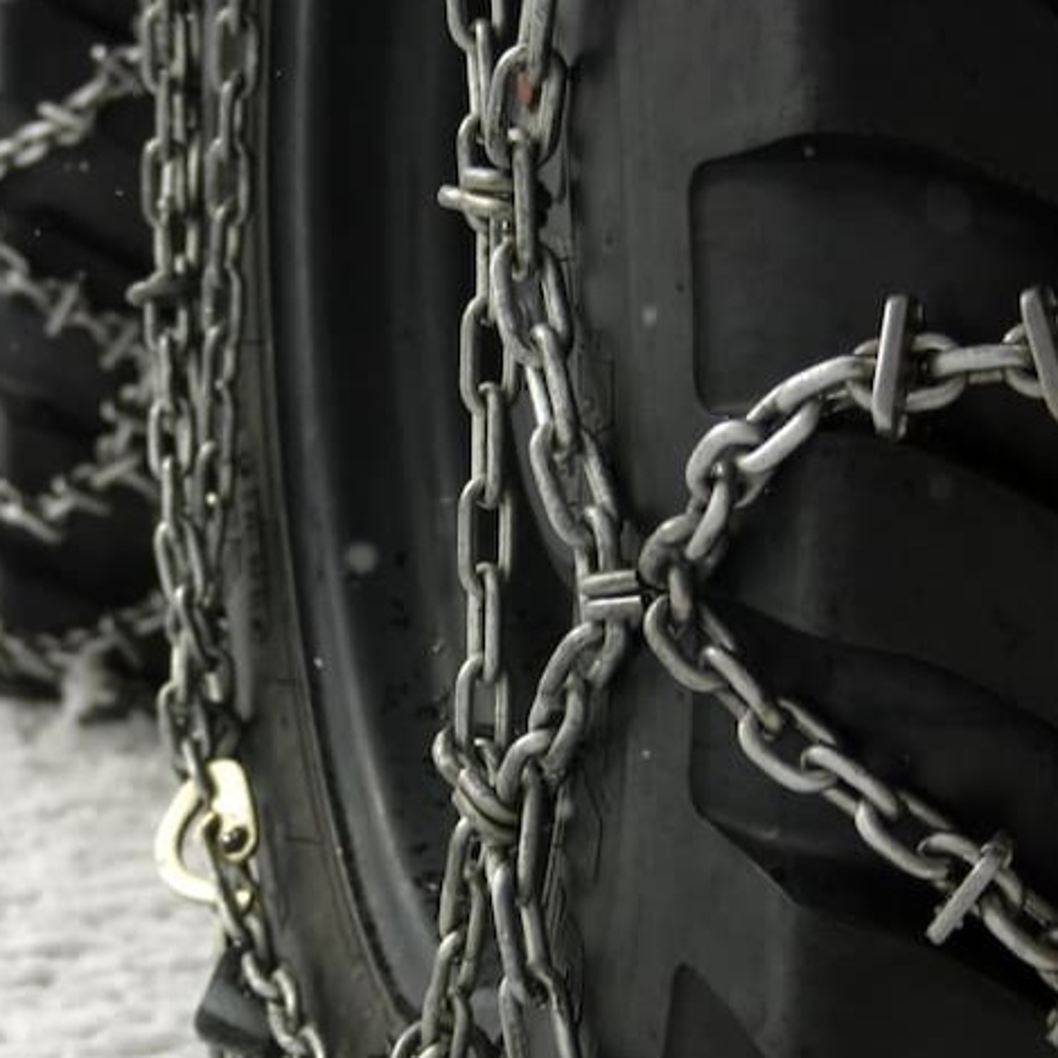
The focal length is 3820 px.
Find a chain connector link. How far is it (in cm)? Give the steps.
Location: (206, 829)
Edge pixels: (179, 894), (235, 763)
Size in pixels = √((235 - 179)² + (894 - 763)²) = 142 px
Physical size ≈ 7.5 cm
Depth = focal length · physical size / size in pixels = 3820 · 7.5 / 142 = 201.8 cm
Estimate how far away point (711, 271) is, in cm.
157.5
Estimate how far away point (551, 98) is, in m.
1.626
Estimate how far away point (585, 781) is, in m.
1.684
